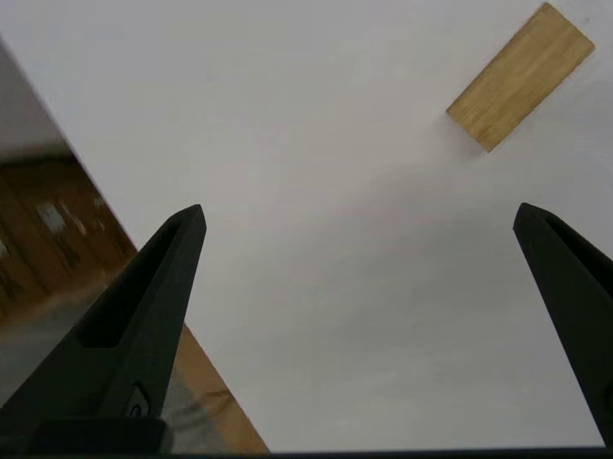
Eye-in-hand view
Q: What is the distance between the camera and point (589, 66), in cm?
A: approximately 19.2 cm
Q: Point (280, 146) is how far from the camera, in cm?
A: approximately 27.0 cm
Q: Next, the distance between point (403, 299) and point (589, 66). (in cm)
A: approximately 16.4 cm
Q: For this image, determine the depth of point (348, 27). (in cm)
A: approximately 23.2 cm
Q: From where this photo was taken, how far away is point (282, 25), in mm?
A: approximately 247 mm
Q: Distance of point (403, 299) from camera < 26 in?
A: yes
